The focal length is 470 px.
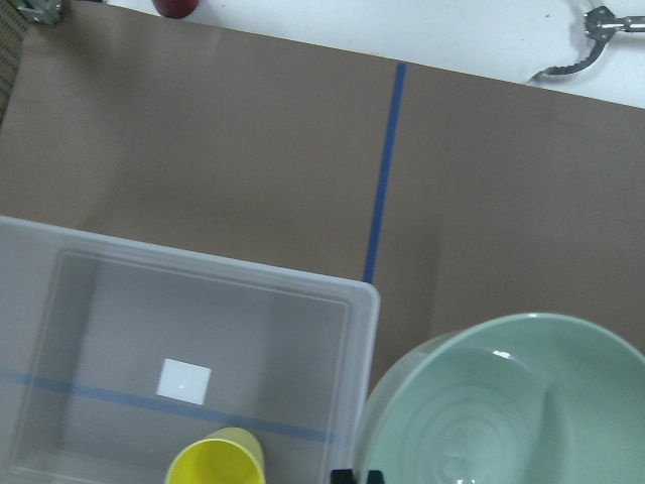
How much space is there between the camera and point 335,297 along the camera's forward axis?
1.478 ft

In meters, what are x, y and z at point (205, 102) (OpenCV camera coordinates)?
(-0.119, -0.143, 0.472)

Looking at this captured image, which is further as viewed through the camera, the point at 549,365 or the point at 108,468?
the point at 108,468

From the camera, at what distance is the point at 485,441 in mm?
211

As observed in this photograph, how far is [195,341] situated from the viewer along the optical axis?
0.442m

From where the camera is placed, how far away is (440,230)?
0.463 m

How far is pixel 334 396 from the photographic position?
440 mm

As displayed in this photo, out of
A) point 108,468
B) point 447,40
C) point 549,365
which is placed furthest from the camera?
point 447,40

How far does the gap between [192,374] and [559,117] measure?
446mm

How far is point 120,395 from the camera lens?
1.424 ft

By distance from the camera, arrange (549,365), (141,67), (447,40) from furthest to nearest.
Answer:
(447,40), (141,67), (549,365)

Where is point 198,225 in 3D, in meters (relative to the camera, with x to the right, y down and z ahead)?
(-0.121, -0.019, 0.455)

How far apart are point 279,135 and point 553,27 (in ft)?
1.102

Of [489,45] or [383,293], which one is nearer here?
[383,293]

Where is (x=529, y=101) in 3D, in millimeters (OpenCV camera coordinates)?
(213, -148, 484)

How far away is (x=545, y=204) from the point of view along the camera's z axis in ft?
1.541

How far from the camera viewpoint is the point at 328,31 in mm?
504

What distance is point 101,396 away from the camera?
43.3cm

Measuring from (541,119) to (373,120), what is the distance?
174mm

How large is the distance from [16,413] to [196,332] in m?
0.178

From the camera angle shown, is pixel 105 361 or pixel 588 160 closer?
pixel 105 361

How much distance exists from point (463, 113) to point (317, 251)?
206mm

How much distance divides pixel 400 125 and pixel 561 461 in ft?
1.136
